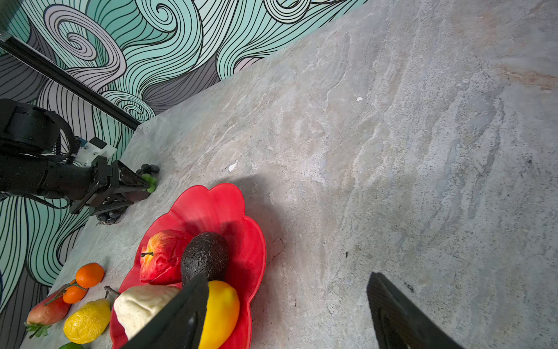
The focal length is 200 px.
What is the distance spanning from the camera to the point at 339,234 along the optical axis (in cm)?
22.6

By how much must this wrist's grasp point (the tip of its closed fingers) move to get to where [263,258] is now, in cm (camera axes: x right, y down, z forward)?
(-2.3, 3.3, 10.6)

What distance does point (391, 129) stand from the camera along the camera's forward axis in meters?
0.254

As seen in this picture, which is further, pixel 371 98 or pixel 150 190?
pixel 150 190

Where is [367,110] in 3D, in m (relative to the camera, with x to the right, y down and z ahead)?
(0.117, -0.083, 0.286)

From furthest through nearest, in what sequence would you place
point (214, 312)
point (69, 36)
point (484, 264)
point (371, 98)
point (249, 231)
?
point (69, 36) → point (371, 98) → point (249, 231) → point (214, 312) → point (484, 264)

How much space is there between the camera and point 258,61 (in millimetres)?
522

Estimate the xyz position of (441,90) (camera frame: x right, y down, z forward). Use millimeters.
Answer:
(193, -95, 246)

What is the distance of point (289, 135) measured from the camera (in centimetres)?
33.8

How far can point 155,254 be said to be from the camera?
0.839 ft

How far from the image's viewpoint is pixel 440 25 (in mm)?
292

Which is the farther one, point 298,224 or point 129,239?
point 129,239

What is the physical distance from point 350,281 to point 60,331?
600mm

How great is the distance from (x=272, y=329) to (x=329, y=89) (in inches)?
13.16

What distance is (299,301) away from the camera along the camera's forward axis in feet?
0.701

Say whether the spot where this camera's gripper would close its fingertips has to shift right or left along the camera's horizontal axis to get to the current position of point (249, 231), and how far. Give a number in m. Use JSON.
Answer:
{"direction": "left", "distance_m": 0.045}

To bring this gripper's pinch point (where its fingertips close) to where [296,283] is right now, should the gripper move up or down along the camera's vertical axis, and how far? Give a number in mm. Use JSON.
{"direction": "down", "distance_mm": 69}

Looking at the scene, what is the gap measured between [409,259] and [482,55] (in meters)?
0.252

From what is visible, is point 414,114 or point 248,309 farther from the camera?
point 414,114

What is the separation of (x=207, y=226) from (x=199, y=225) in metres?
0.014

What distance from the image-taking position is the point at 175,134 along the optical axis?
0.561 metres

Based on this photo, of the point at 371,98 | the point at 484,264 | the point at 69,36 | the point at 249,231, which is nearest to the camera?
the point at 484,264

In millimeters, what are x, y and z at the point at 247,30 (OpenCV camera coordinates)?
(-101, -335, 497)

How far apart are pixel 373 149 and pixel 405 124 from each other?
4.8 centimetres

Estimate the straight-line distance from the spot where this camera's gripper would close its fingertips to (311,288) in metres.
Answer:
0.141

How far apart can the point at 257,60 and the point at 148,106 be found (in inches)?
18.27

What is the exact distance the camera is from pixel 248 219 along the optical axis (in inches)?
9.06
